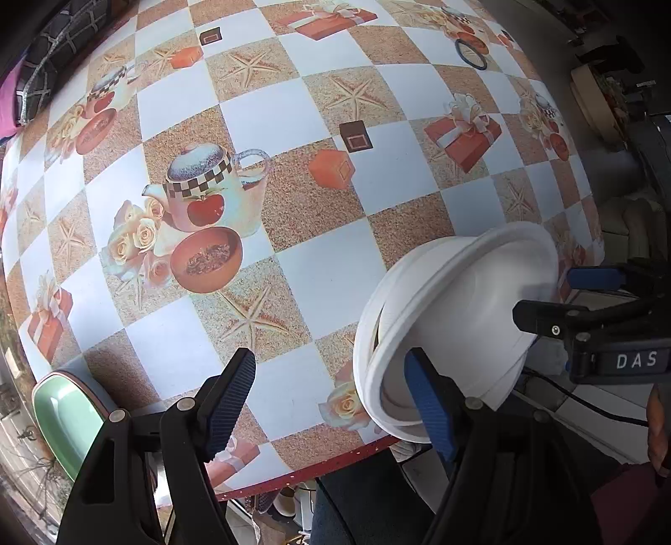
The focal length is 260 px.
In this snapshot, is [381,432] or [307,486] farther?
[307,486]

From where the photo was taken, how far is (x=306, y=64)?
0.492 feet

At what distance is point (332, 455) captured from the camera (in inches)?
7.15

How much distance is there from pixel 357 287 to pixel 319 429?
0.372 feet

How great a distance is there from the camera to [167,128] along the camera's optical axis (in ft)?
0.45

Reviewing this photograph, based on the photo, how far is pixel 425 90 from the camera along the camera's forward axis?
0.550 feet

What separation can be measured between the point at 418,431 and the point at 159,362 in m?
0.18

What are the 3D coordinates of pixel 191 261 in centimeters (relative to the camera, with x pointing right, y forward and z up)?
(-9.2, 15.3, 1.5)

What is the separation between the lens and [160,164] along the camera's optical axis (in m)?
0.14

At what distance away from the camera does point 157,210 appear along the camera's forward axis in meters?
0.14

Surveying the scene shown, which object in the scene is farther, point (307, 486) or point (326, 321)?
point (307, 486)

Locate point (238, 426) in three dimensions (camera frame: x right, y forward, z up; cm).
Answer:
(-7.0, 16.8, -10.9)

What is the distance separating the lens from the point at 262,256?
161 millimetres

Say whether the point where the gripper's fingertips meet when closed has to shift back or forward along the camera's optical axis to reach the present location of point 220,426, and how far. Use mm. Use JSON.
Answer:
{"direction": "back", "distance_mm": 58}

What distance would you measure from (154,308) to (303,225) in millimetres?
120

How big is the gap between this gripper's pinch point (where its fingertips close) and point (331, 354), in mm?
46

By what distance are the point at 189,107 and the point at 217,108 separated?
0.97 inches

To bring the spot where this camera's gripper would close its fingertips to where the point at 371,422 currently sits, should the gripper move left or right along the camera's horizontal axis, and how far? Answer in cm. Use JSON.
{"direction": "right", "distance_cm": 3.4}

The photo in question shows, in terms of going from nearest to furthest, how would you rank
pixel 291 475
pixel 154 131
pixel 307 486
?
pixel 154 131 < pixel 291 475 < pixel 307 486

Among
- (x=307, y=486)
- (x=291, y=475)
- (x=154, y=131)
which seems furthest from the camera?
(x=307, y=486)

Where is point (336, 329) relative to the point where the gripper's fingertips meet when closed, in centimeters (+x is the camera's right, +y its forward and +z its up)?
(0.5, 4.3, 0.4)

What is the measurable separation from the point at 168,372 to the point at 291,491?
687 mm

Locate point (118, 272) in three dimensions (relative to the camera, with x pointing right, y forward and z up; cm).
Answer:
(-15.5, 14.3, 0.9)

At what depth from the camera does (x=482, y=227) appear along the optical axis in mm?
187

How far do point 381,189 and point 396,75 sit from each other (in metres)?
0.12

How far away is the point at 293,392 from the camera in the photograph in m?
0.17

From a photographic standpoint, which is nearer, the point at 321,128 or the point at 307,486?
the point at 321,128
